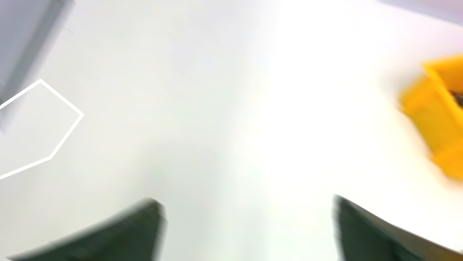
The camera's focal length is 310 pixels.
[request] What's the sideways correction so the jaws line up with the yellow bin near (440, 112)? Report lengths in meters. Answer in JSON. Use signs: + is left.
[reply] {"left_m": -0.272}
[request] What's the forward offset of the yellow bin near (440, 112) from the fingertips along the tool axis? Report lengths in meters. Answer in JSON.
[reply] {"answer_m": 0.255}
